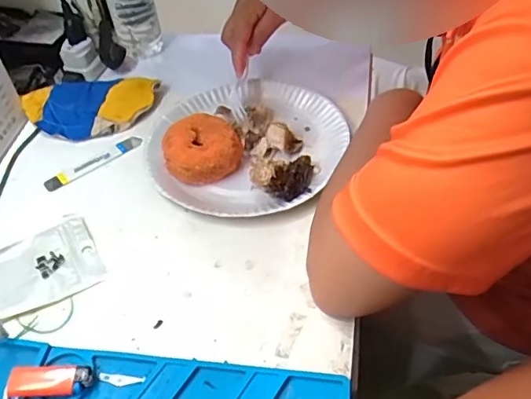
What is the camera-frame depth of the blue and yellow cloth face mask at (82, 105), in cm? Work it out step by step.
Opposite edges: (24, 113), (155, 102)
True size across the view ≈ 15.9 cm
Apparent size = √((155 - 24)² + (113 - 102)²) = 131 px
Focal length ≈ 520 px
Distance = focal length · true size / apparent size = 520 · 15.9 / 131 = 63.1 cm
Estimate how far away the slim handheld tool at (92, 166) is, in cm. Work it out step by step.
Opposite edges: (45, 188), (141, 139)
True size across the view ≈ 12.1 cm
Apparent size = √((141 - 45)² + (188 - 139)²) = 108 px
Distance = focal length · true size / apparent size = 520 · 12.1 / 108 = 58.3 cm
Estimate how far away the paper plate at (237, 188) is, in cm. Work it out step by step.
Opposite edges: (149, 173), (348, 125)
True size across the view ≈ 22.1 cm
Apparent size = √((348 - 149)² + (173 - 125)²) = 205 px
Distance = focal length · true size / apparent size = 520 · 22.1 / 205 = 56.1 cm
